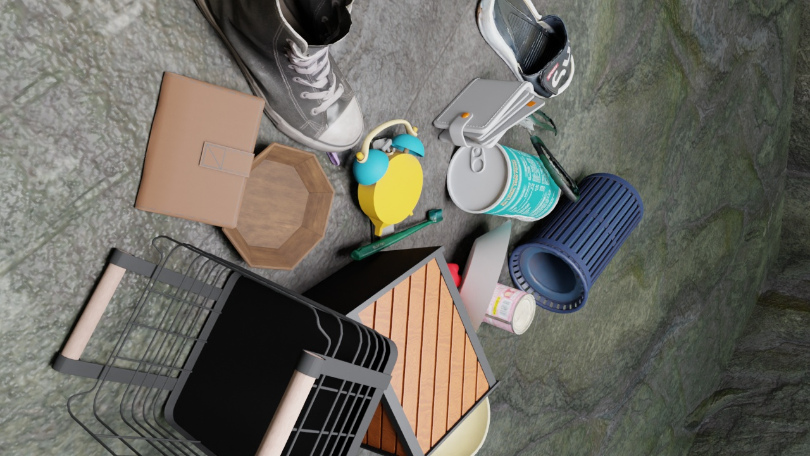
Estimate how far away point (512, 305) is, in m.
0.886
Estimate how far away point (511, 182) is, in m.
0.770
